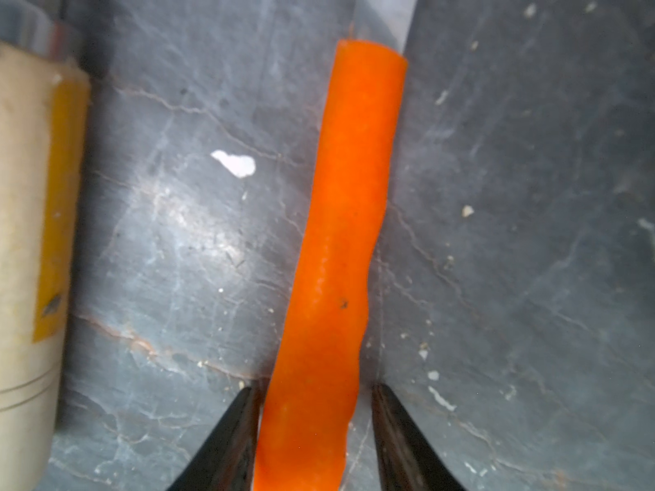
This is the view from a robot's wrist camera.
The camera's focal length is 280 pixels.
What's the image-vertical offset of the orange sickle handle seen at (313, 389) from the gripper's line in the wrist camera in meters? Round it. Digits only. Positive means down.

-0.02

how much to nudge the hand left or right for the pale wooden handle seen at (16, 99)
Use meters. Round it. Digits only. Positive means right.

-0.06

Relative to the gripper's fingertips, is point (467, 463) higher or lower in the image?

lower

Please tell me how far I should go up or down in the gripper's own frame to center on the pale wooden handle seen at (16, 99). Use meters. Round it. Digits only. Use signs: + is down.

-0.09

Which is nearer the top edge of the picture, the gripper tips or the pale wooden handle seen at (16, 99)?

the pale wooden handle seen at (16, 99)

